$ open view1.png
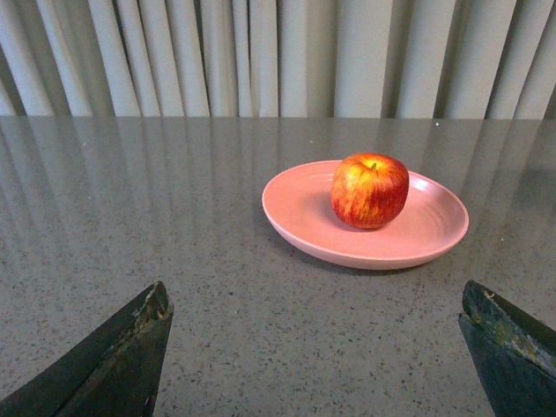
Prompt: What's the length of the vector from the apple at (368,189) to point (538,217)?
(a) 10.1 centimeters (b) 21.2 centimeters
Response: b

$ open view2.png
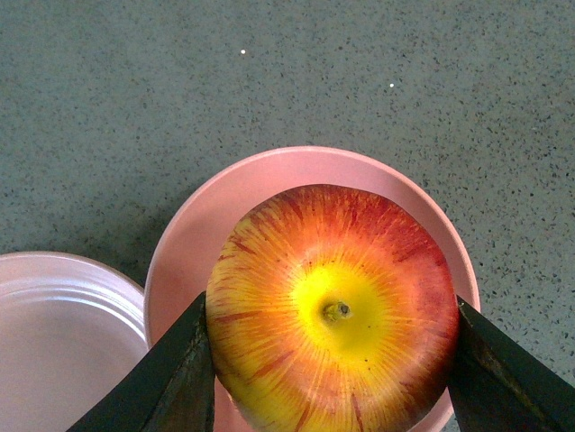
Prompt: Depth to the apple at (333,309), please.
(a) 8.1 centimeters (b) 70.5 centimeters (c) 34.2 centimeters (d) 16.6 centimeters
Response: a

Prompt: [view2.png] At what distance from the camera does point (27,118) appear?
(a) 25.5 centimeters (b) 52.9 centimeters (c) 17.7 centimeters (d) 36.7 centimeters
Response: a

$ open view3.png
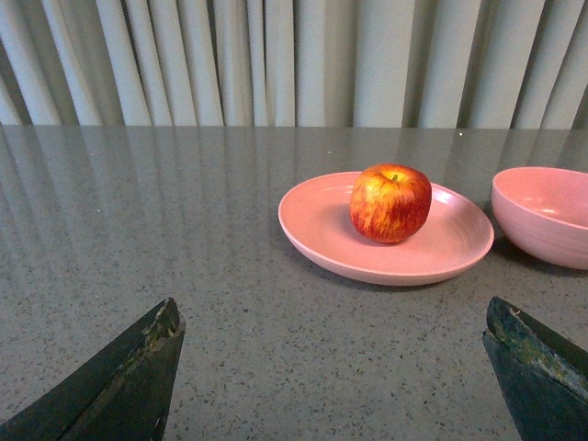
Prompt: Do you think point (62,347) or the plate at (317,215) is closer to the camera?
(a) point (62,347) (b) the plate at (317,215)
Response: a

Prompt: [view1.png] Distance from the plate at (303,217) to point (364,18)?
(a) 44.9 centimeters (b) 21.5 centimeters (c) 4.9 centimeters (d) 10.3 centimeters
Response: a

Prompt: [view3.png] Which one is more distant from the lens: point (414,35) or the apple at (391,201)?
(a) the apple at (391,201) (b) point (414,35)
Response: b

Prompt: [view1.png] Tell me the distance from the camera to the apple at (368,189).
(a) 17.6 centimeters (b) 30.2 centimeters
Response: b

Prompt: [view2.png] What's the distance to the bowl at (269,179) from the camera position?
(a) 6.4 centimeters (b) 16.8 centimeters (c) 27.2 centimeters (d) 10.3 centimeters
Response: b

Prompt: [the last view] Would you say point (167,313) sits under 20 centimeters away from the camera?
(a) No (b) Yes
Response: b

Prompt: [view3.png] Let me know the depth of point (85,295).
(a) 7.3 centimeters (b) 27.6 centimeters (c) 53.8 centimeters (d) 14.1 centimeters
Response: b

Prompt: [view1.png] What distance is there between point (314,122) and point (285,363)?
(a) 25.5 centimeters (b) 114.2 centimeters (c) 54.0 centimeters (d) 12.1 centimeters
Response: c

